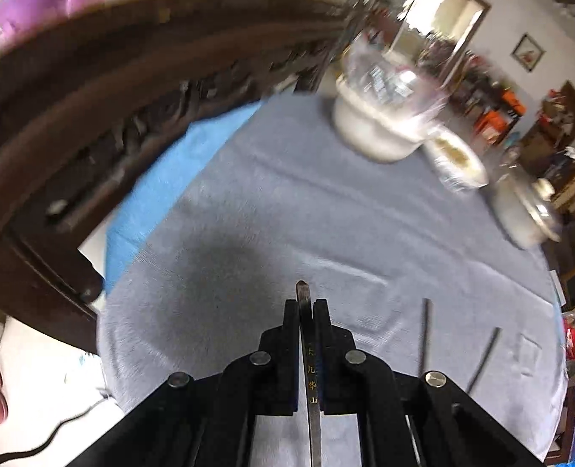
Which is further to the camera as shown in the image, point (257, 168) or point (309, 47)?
point (309, 47)

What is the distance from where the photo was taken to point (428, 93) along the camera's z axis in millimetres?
305

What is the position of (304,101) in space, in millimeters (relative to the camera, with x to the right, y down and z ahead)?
(28, -243, 436)

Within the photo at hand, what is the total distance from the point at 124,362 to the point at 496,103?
4617 millimetres

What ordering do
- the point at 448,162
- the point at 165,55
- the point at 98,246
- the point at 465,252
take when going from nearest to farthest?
the point at 165,55 < the point at 98,246 < the point at 465,252 < the point at 448,162

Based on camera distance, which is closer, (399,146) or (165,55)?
(165,55)

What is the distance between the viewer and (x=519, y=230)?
0.388m

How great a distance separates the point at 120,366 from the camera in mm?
154

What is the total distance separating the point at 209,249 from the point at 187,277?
0.034 metres

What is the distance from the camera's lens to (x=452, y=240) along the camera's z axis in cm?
33.7

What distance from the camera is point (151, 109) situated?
241mm

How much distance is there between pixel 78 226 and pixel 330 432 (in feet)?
1.018

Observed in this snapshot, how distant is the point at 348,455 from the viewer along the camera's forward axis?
156 mm

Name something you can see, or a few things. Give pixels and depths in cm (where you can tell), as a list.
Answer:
- grey tablecloth (302, 212): 28.5 cm
- dark carved wooden sideboard (89, 97)
- dark chopstick (311, 374)
- blue cloth (166, 186): 25.3 cm

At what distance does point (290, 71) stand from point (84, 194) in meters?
0.526

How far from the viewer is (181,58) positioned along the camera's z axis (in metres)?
0.219

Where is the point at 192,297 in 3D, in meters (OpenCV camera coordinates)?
(-0.080, 0.052, 0.203)

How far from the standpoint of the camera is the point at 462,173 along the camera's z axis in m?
0.416
